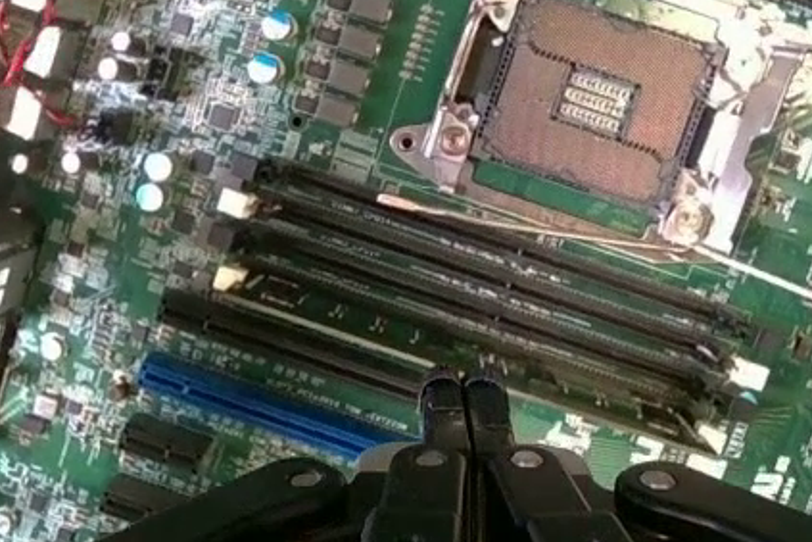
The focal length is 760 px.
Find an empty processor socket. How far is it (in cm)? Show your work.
Position in the image: (601, 97)
Edge pixels: (500, 69), (694, 132)
Span in the image = √((694 - 500)² + (132 - 69)²) = 204 px
Actual span ≈ 5.8 cm
Depth = focal length · actual span / span in the image = 760 · 5.8 / 204 = 21.6 cm
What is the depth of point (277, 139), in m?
0.22
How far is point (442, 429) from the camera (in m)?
0.13
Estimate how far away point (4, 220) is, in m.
0.22
